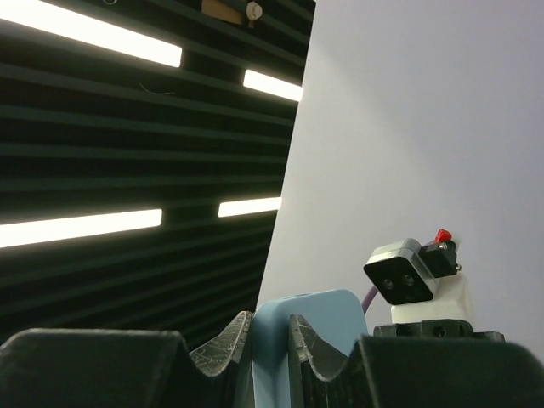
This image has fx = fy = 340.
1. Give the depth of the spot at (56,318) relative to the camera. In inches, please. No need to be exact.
87 inches
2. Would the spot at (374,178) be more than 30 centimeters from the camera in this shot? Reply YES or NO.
YES
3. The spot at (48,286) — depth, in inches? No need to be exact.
84 inches
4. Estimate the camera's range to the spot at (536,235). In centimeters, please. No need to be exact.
42 centimeters
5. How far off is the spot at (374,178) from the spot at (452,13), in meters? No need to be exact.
0.24 meters
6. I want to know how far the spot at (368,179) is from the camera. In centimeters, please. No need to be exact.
52 centimeters
